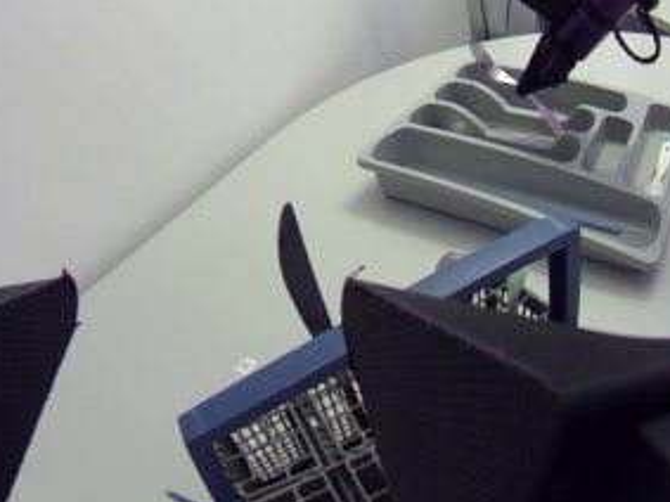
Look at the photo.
**What distance separates the spot at (50,332) from the spot at (202,415) in centimetres? Roughly is fine.**
14 cm

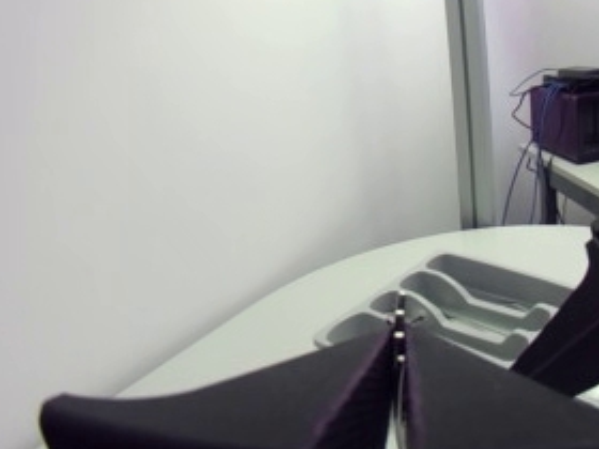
**What distance separates the spot at (553,353) from the spot at (527,212) in centimetres? Roughly is fine.**
157 cm

